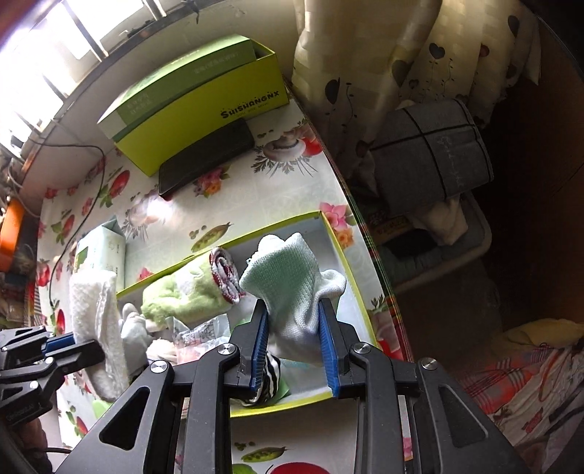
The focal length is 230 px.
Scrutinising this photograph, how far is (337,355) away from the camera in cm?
7.4

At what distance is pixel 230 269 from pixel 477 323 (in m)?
0.999

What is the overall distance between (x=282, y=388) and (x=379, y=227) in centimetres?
43.1

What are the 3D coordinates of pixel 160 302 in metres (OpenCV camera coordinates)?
(-0.127, 0.053, 0.187)

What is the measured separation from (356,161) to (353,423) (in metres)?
0.404

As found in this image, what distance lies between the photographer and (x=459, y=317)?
27.20 inches

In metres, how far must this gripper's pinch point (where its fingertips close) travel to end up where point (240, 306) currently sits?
0.100

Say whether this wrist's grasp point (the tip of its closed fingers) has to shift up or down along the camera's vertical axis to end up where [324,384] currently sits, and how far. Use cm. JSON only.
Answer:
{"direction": "down", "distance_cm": 8.7}

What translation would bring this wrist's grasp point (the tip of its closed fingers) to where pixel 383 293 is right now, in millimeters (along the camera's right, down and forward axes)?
(81, 5, 59)

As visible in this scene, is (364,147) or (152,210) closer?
(152,210)

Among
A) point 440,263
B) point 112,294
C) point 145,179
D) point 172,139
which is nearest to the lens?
point 112,294

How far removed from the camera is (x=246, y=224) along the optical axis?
0.247 metres

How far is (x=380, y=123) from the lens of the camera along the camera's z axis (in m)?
0.304

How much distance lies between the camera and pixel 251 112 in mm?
304

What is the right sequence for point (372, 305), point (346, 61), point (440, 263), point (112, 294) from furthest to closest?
1. point (440, 263)
2. point (346, 61)
3. point (372, 305)
4. point (112, 294)

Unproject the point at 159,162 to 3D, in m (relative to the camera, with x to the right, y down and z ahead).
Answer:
(-0.223, -0.144, 0.310)

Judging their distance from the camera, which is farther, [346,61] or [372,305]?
[346,61]

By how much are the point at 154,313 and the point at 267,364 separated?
0.397ft

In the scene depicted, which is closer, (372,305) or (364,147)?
(372,305)

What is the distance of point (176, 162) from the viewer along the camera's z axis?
0.998 feet

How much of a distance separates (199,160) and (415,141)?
1.423ft

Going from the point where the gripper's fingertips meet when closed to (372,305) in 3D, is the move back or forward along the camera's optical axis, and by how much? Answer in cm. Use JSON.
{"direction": "forward", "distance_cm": 5.9}

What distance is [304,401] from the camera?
0.490 feet

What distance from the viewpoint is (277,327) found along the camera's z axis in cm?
11.4

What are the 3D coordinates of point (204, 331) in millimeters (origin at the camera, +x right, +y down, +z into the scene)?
(-75, 73, 175)

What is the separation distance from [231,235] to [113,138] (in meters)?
0.249

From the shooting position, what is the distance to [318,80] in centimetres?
26.4
